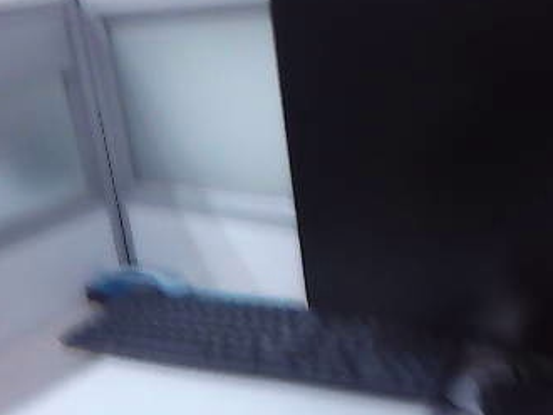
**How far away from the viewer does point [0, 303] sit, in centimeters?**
96.4 centimeters, roughly.

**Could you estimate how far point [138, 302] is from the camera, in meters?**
About 0.909 meters.

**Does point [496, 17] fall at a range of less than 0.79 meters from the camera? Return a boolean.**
True

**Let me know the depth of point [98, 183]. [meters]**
Estimated at 1.084 meters.

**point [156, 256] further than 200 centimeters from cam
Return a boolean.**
False

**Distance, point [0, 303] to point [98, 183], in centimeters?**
21.6 centimeters

